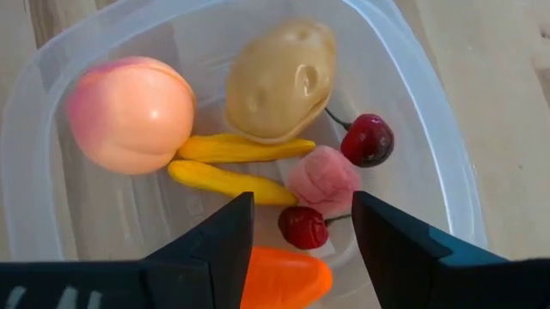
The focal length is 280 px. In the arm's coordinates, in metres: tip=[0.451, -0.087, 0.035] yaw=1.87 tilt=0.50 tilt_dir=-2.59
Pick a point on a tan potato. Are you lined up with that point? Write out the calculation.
Tan potato: at (281, 74)
Where the gripper would land: (306, 203)
Gap right in the picture ≈ -0.009 m
Gap up in the picture ≈ 0.050 m
Picture right, in the arm's axes = (cos(yaw), sin(yaw)) = (cos(1.87), sin(1.87)) = (-0.295, 0.956)
Picture up, in the arm's axes = (-sin(yaw), cos(yaw)) = (-0.956, -0.295)
Move = gap right × picture right + gap up × picture up = -0.009 × (-0.295, 0.956) + 0.050 × (-0.956, -0.295) = (-0.045, -0.023) m
Target = tip + move = (0.451, -0.087) + (-0.045, -0.023) = (0.406, -0.110) m
Length of the move = √((-0.045)² + (-0.023)²) = 0.051 m
Lined up (within 0.02 m)? 0.051 ≥ 0.02, so no
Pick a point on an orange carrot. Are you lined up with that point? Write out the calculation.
Orange carrot: at (289, 277)
Where the gripper would land: (306, 203)
Gap right in the picture ≈ -0.007 m
Gap up in the picture ≈ -0.030 m
Picture right, in the arm's axes = (cos(yaw), sin(yaw)) = (cos(1.87), sin(1.87)) = (-0.295, 0.956)
Picture up, in the arm's axes = (-sin(yaw), cos(yaw)) = (-0.956, -0.295)
Move = gap right × picture right + gap up × picture up = -0.007 × (-0.295, 0.956) + (-0.030) × (-0.956, -0.295) = (0.031, 0.002) m
Target = tip + move = (0.451, -0.087) + (0.031, 0.002) = (0.482, -0.085) m
Length of the move = √(0.031² + 0.002²) = 0.031 m
Lined up (within 0.02 m)? 0.031 ≥ 0.02, so no
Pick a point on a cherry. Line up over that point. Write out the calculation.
Cherry: at (367, 142)
Where the gripper would land: (306, 203)
Gap right in the picture ≈ 0.026 m
Gap up in the picture ≈ 0.026 m
Picture right, in the arm's axes = (cos(yaw), sin(yaw)) = (cos(1.87), sin(1.87)) = (-0.295, 0.956)
Picture up, in the arm's axes = (-sin(yaw), cos(yaw)) = (-0.956, -0.295)
Move = gap right × picture right + gap up × picture up = 0.026 × (-0.295, 0.956) + 0.026 × (-0.956, -0.295) = (-0.033, 0.017) m
Target = tip + move = (0.451, -0.087) + (-0.033, 0.017) = (0.418, -0.070) m
Length of the move = √((-0.033)² + 0.017²) = 0.037 m
Already lined up (within 0.02 m)? 0.037 ≥ 0.02, so no
